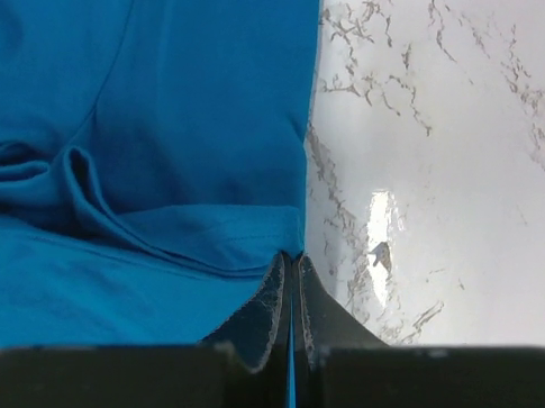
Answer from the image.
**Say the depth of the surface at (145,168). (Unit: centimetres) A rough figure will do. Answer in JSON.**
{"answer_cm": 21}

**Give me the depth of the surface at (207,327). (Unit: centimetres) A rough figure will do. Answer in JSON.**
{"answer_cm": 22}

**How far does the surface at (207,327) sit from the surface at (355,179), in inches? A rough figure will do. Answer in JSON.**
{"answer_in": 4}

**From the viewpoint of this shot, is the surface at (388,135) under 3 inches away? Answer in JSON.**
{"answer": false}

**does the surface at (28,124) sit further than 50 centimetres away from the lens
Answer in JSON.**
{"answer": false}

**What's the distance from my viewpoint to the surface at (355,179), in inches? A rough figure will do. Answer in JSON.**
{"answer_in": 8}

